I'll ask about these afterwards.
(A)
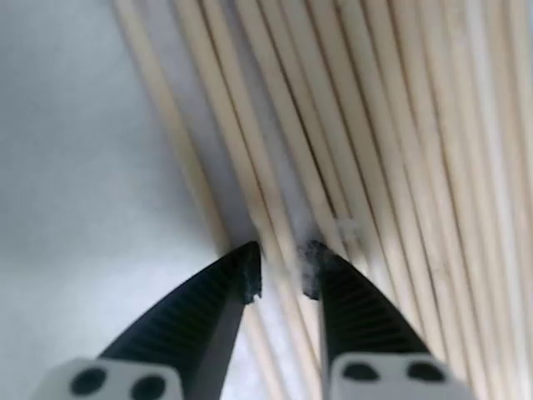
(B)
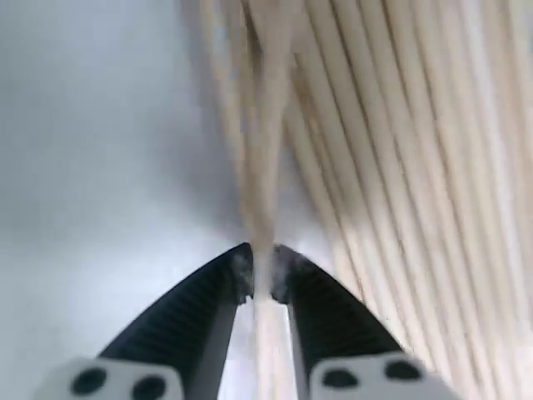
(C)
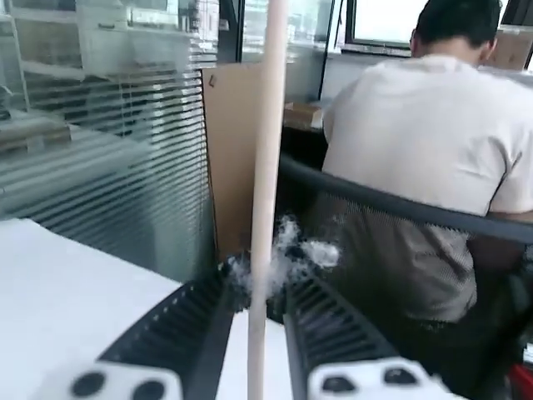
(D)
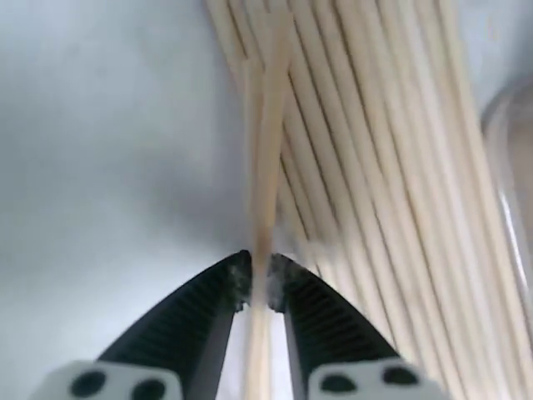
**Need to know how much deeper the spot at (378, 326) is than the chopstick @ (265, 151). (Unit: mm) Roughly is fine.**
20 mm

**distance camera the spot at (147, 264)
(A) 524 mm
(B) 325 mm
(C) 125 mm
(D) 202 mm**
(C)

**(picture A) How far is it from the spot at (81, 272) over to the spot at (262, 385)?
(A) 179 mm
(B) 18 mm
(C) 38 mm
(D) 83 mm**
(D)

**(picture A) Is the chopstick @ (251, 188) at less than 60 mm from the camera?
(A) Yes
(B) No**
(B)

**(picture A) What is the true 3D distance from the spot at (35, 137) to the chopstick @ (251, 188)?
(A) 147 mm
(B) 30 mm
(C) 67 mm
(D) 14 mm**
(C)

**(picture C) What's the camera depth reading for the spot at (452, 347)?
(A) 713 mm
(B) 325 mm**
(A)

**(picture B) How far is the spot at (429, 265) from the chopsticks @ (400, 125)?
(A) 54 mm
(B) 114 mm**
(A)

